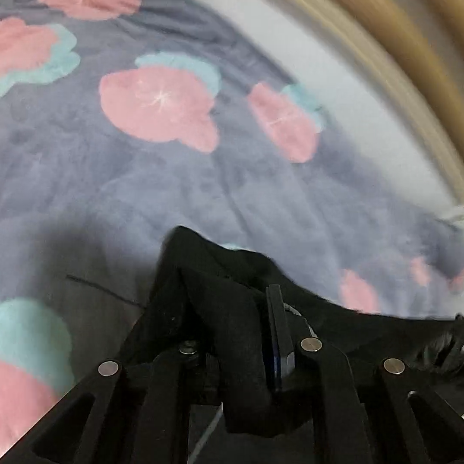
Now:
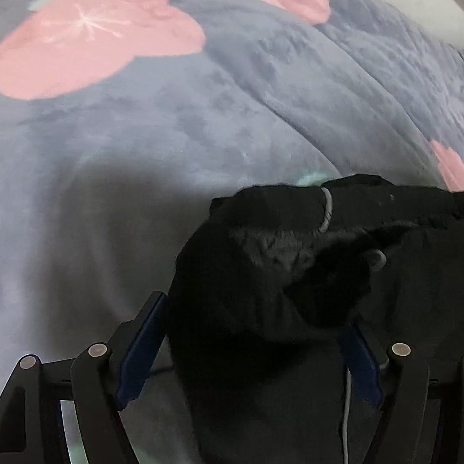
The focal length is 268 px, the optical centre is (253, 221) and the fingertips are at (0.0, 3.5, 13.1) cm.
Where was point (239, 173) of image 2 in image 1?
[195, 224]
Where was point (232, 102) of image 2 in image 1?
[211, 189]
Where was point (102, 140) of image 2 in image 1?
[141, 171]
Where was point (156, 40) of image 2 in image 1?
[191, 134]
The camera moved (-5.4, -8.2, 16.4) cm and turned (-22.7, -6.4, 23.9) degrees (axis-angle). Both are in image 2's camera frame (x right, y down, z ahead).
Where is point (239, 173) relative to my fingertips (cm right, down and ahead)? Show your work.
In image 1: (195, 224)
Lens distortion: small
Corrected for the turn = (195, 224) rotated by (22.7, 6.4, -23.9) degrees = (206, 136)
Disparity in y = 136 - 173 = -37 px
Pixels from centre = 136 - 221 = -85 px
Depth = (focal length * move down - pixels from centre * move ahead) / disparity = (268 * (-8.2) - (-85) * 16.4) / (-37) = (-2197.6 - (-1394)) / (-37) = -803.6 / (-37) = 21.7 cm
Right of the camera = (x - centre x) * depth / focal length = (239 - 253) * 21.7 / 268 = -1.1 cm
Down from the camera = (y - centre y) * depth / focal length = (173 - 221) * 21.7 / 268 = -3.9 cm
Offset = (right, down, depth) - fingertips = (-1.1, -3.9, 21.7) - (0.0, 3.5, 13.1) = (-1.1, -7.4, 8.6) cm
Between the fingers? no
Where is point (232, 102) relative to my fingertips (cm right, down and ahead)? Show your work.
In image 1: (211, 189)
Lens distortion: small
Corrected for the turn = (211, 189) rotated by (22.7, 6.4, -23.9) degrees = (204, 91)
Disparity in x = 204 - 232 = -28 px
Pixels from centre = 204 - 253 = -49 px
Depth = (focal length * move right - pixels from centre * move ahead) / disparity = (268 * (-5.4) - (-49) * 16.4) / (-28) = (-1447.2 - (-803.6)) / (-28) = -643.6 / (-28) = 23.0 cm
Right of the camera ≈ -2.0 cm
Down from the camera ≈ -11.1 cm
Offset = (right, down, depth) - fingertips = (-2.0, -11.1, 23.0) - (0.0, 3.5, 13.1) = (-2.0, -14.6, 9.9) cm
Between the fingers? no
